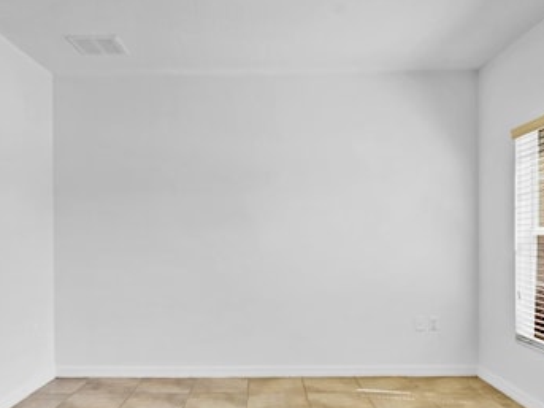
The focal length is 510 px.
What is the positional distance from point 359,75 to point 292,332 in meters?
2.28

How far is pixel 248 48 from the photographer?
395cm

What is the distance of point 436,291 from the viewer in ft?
14.5

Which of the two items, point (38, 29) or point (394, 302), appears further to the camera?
point (394, 302)

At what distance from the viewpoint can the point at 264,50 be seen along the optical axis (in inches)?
157

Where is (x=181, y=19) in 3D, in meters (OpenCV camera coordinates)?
(-0.60, -1.19, 3.44)

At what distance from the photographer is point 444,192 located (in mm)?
4497

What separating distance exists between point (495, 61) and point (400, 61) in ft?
2.37

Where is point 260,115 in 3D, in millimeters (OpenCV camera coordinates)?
(-102, -757, 4523)

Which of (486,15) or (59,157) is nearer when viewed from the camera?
(486,15)

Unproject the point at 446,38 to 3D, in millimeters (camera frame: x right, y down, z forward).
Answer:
(1238, -1164, 3833)

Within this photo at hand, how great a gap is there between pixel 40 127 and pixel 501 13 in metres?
3.52

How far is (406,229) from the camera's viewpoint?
4.47 metres

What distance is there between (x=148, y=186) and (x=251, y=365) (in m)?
1.80

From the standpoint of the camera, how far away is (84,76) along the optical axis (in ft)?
14.8

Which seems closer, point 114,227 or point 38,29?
point 38,29

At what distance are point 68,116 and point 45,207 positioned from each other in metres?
0.83

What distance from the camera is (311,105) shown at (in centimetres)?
454

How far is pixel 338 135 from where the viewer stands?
14.8 ft

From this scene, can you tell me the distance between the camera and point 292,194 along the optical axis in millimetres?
4484

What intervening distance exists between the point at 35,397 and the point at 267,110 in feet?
9.80
